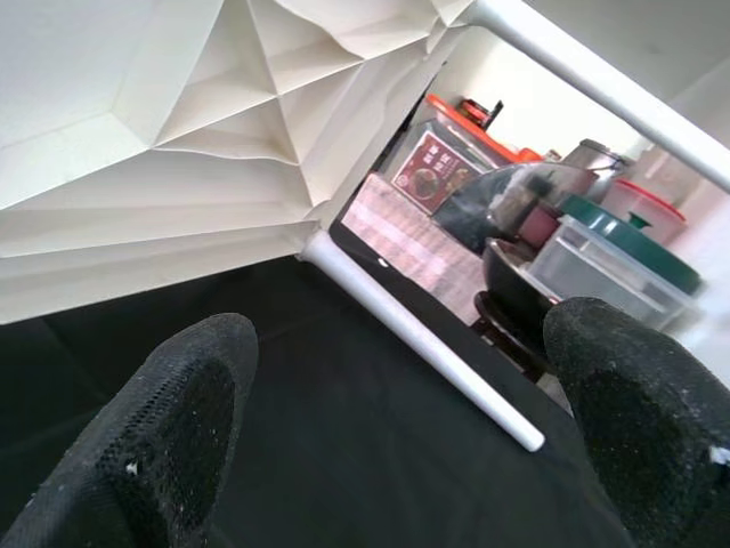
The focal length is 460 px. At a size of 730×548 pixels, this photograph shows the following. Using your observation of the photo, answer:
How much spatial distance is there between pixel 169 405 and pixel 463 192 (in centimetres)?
120.8

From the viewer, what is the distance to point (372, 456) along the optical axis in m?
0.36

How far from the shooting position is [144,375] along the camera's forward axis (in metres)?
0.07

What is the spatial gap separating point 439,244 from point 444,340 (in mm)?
682

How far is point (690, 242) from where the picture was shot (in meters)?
1.05

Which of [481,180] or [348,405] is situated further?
[481,180]

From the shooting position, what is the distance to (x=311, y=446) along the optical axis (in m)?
0.33

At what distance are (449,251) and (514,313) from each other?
36.0 centimetres

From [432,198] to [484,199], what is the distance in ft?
0.47

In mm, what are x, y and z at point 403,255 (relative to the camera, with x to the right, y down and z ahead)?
(105, -38, 1317)

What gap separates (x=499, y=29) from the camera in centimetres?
42.1

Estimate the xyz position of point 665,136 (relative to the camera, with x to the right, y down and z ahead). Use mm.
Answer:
(269, -119, 414)

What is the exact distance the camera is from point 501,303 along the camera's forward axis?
971mm

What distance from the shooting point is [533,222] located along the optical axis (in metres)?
1.24

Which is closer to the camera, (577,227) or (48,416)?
(48,416)

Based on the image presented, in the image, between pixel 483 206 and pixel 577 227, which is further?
pixel 483 206

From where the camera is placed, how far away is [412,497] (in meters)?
0.35

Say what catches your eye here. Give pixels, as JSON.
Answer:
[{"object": "ribbed underside", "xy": [171, 103]}]
